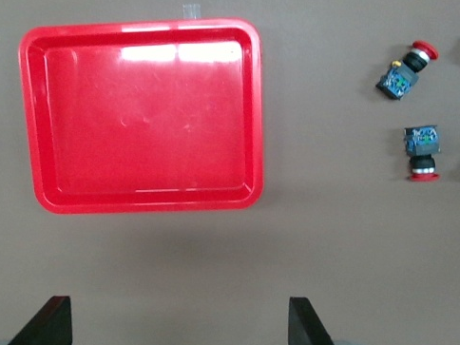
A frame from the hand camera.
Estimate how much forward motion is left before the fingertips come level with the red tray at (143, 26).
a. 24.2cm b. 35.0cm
b
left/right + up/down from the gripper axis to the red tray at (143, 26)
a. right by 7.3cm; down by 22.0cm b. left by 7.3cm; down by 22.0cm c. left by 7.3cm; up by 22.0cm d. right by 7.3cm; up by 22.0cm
c
